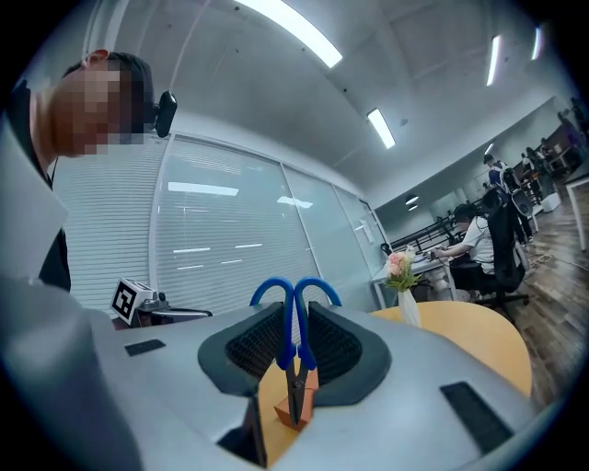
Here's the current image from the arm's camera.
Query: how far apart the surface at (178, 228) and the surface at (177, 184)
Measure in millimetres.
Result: 312 millimetres
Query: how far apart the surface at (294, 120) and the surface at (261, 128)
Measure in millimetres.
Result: 876 millimetres
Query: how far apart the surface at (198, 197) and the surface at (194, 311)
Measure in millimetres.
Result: 809 millimetres
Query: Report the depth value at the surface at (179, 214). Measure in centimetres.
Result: Around 65.0 centimetres.
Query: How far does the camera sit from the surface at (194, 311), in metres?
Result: Roughly 0.196 metres from the viewpoint.
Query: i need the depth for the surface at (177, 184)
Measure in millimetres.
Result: It's 695 millimetres away.
